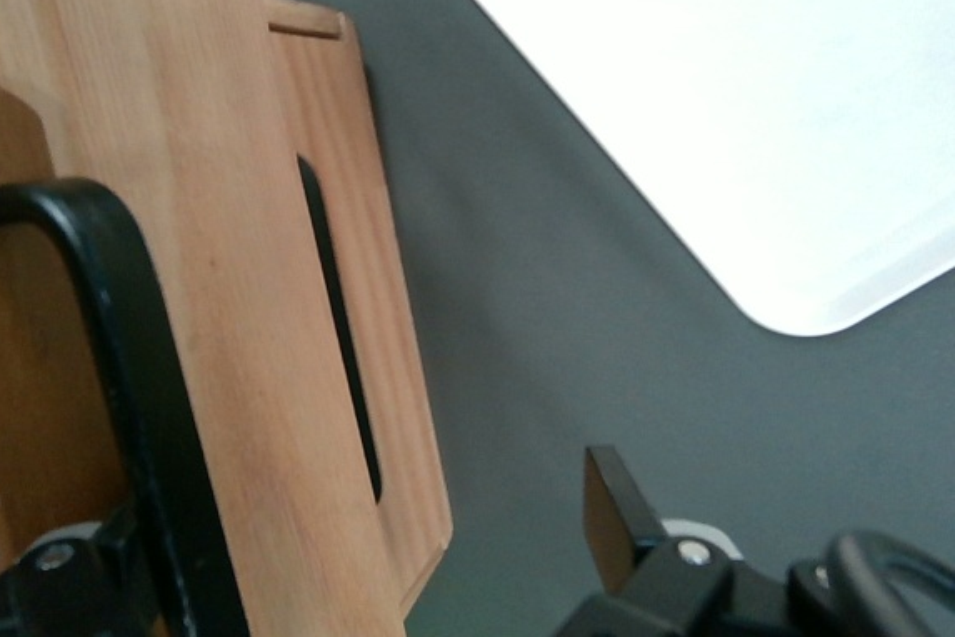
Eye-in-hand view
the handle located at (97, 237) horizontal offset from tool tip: 5 centimetres to the left
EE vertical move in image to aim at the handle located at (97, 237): up
